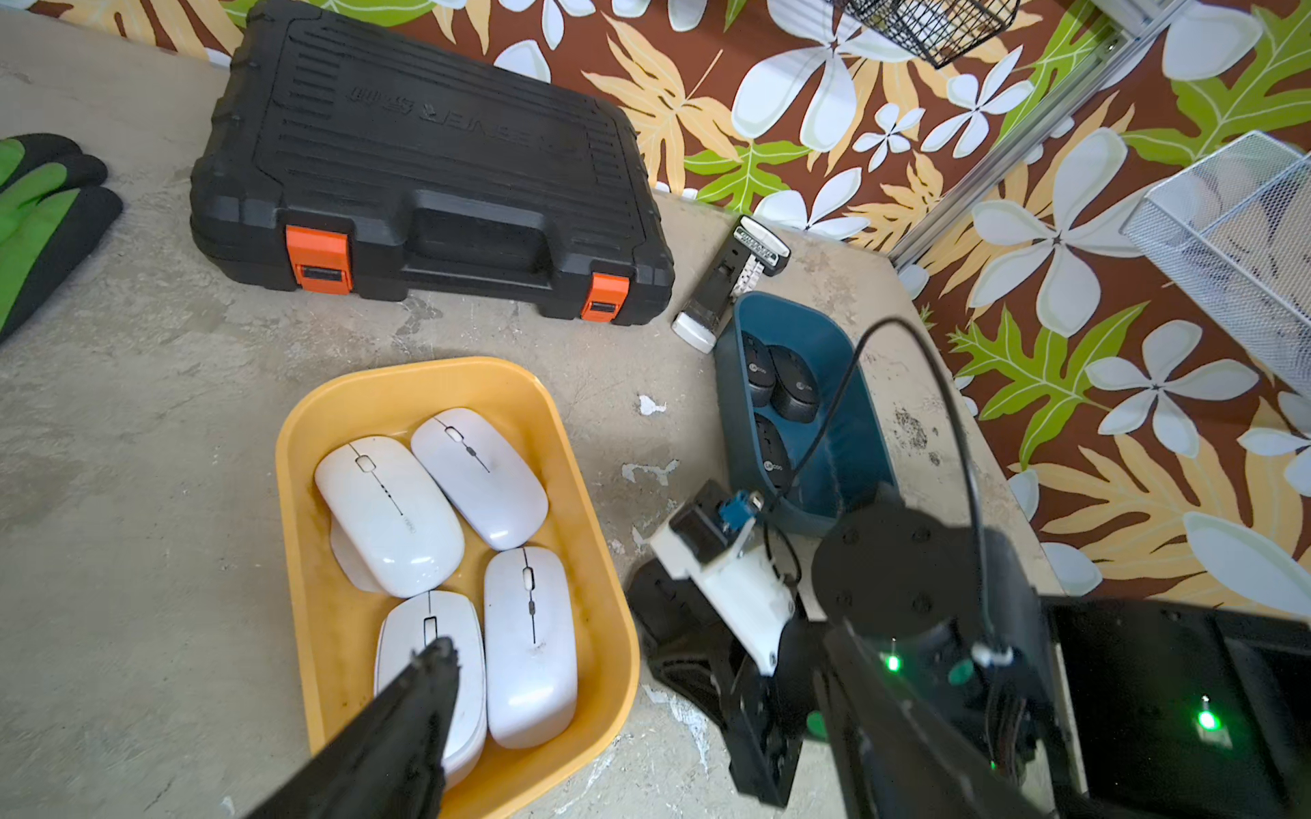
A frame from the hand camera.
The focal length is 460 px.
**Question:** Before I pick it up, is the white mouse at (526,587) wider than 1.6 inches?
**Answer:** Yes

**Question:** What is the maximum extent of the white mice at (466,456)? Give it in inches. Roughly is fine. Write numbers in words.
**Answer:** Four inches

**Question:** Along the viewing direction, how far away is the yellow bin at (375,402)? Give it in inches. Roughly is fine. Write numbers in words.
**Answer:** Twelve inches

